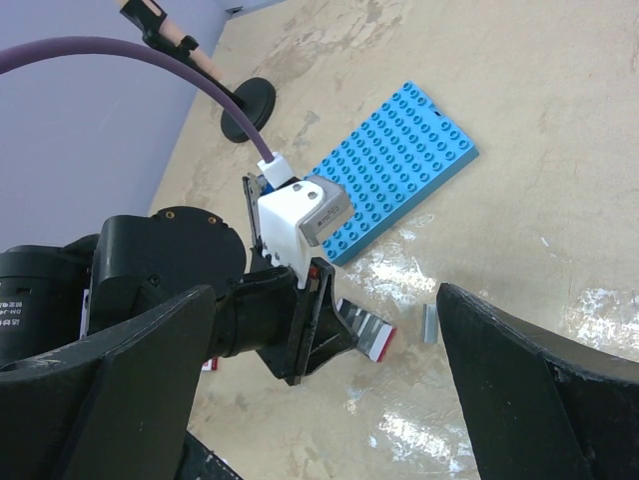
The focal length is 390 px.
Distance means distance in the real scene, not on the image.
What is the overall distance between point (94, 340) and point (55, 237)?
71.3 centimetres

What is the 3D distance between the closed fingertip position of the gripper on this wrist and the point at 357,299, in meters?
0.277

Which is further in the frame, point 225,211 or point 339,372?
point 225,211

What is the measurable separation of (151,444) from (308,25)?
0.672 meters

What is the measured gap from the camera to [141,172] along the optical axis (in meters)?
0.761

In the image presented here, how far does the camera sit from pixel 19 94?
0.604m

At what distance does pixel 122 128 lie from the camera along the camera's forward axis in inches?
28.48

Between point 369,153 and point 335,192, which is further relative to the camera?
point 369,153

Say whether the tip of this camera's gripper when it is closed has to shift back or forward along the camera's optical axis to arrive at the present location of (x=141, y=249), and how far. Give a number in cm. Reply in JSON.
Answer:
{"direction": "forward", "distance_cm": 3.3}

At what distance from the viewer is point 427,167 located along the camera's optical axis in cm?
39.7

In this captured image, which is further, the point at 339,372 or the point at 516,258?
the point at 339,372

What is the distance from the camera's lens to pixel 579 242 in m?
0.315

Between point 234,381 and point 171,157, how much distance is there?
481 millimetres

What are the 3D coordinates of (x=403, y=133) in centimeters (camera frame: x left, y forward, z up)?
(-8.3, 42.5, 12.2)

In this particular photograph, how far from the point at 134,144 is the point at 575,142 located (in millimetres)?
718

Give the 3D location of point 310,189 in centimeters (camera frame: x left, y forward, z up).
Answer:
(1.2, 26.6, 3.8)

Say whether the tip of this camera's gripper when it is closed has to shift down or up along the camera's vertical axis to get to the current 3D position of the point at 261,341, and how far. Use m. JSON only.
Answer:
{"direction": "down", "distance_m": 0.050}

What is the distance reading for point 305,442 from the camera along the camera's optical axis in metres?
0.406

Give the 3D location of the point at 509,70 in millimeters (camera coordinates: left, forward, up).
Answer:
(-186, 397, 179)

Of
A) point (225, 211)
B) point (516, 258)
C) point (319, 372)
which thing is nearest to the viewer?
point (516, 258)

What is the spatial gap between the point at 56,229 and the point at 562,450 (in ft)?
2.592

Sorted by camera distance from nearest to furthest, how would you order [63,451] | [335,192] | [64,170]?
1. [63,451]
2. [335,192]
3. [64,170]

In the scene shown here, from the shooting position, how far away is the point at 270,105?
61.1 centimetres

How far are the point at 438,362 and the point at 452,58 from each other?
334 mm

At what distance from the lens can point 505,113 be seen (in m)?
0.386

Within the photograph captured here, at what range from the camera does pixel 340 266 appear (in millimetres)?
447

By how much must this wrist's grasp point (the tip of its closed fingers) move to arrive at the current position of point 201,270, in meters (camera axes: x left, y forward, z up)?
(0.060, 0.043, 0.006)
